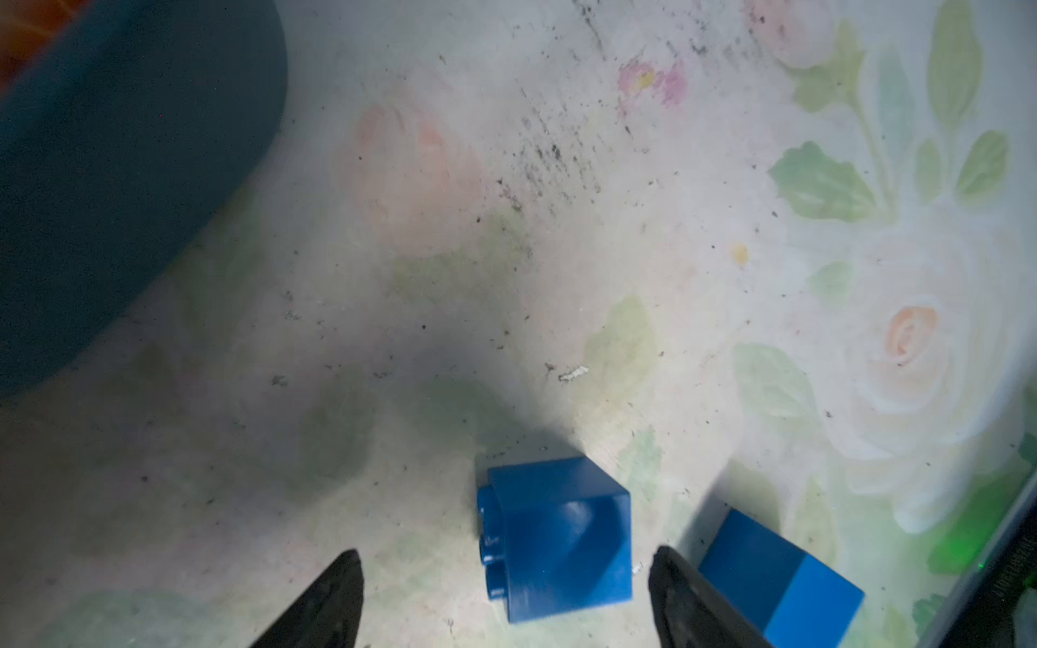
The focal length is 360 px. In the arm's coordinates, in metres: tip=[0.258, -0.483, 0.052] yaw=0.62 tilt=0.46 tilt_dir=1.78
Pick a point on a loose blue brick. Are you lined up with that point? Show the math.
Loose blue brick: pixel (556, 539)
Spot straight below the gripper: (486, 506)
Gap right in the image ~ 0.016 m
Gap up in the image ~ 0.001 m
Image right, in the arm's axes = (cos(yaw), sin(yaw)) = (cos(0.62), sin(0.62)) = (0.814, 0.581)
Image up, in the arm's axes = (-sin(yaw), cos(yaw)) = (-0.581, 0.814)
Move = gap right * image right + gap up * image up = 0.016 * (0.814, 0.581) + 0.001 * (-0.581, 0.814) = (0.012, 0.010) m
Target = tip + move = (0.258, -0.483) + (0.012, 0.010) = (0.270, -0.473) m
Length of the move = sqrt(0.012**2 + 0.010**2) = 0.016 m
Lined up (within 0.02 m)? 0.016 < 0.02, so yes
